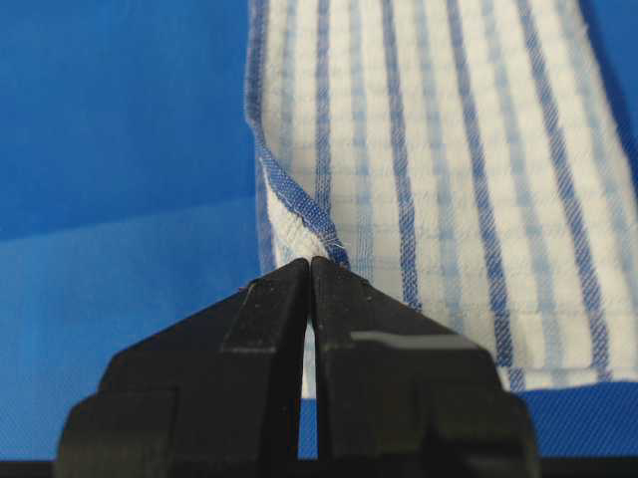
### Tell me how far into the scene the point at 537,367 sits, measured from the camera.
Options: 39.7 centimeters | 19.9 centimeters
19.9 centimeters

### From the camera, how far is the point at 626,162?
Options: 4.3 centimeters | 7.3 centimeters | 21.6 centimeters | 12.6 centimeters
21.6 centimeters

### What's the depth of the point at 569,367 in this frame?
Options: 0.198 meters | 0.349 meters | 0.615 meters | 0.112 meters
0.198 meters

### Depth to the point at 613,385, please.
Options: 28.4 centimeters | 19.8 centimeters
19.8 centimeters

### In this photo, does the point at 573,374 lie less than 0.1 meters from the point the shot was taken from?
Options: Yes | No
No

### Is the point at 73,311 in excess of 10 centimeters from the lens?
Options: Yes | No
Yes

